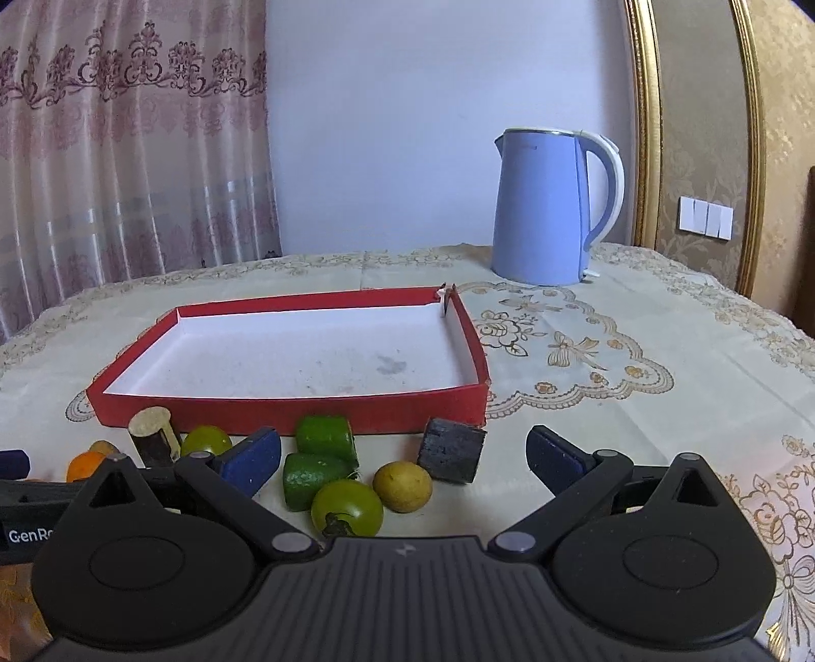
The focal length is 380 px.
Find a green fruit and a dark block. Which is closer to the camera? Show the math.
Green fruit: at (346, 506), depth ~ 15.9 cm
Dark block: at (451, 450), depth ~ 19.9 cm
Compare the depths: 15.9 < 19.9
Closer to the camera: green fruit
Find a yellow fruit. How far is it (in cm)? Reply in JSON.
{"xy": [402, 486], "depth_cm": 18.3}
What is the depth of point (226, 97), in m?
1.014
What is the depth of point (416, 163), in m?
1.101
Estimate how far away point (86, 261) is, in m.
0.712
